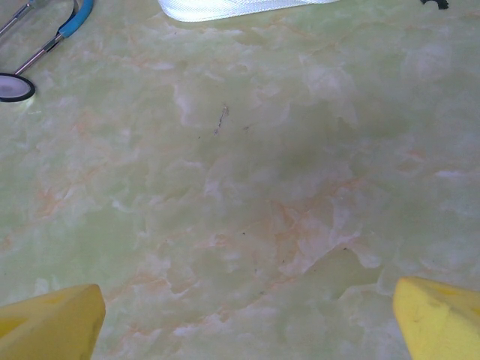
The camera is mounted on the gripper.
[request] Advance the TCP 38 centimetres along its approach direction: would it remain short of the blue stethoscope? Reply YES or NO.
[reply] NO
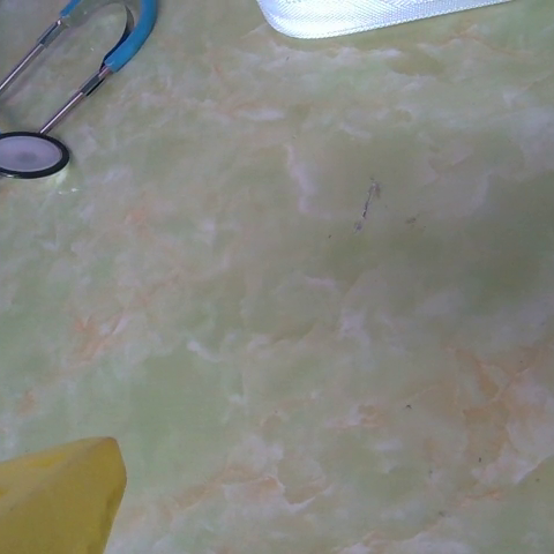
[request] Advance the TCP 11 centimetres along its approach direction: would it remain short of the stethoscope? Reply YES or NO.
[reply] YES
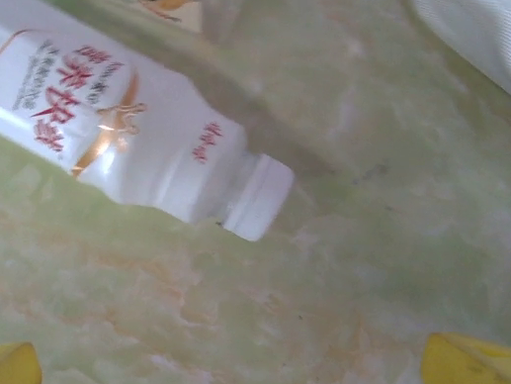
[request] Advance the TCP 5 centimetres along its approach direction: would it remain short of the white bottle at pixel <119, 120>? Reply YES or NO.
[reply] YES
